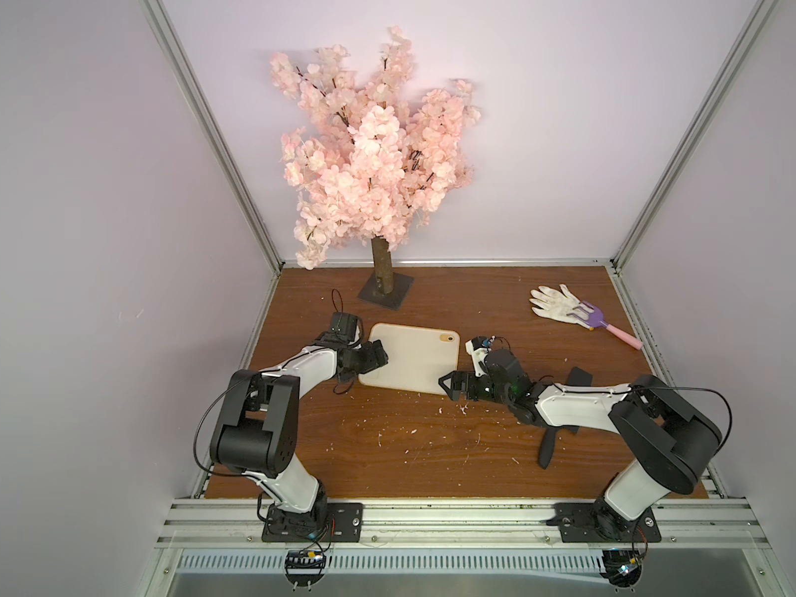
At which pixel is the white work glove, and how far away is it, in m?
(548, 303), 1.122 m
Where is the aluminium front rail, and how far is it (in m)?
(451, 525), 0.760 m
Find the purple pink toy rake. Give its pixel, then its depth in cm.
(596, 319), 106.8 cm
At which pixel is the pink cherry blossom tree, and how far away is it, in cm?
(366, 187), 65.8 cm
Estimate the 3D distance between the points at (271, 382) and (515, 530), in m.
0.588
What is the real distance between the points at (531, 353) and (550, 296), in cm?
22.3
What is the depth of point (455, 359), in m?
0.990
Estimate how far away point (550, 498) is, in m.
0.780
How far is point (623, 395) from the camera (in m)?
0.514
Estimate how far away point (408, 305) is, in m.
1.160
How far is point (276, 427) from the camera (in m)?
0.472
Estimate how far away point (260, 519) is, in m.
0.721
